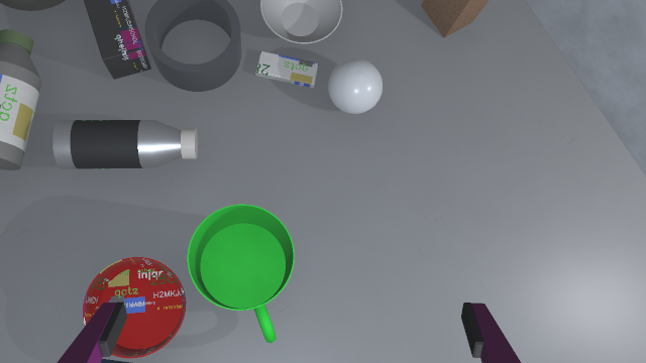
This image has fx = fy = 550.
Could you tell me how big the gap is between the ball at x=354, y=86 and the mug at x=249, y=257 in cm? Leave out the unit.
14.2
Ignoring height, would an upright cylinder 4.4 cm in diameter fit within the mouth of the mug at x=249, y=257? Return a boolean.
true
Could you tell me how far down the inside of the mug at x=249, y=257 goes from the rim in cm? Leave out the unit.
8.3
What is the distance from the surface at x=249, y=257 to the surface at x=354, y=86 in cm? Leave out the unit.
19.9
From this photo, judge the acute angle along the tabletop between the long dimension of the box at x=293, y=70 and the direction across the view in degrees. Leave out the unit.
10
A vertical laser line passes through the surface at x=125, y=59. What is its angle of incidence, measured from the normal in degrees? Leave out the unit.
90
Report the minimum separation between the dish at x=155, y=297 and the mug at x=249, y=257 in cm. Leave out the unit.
1.4
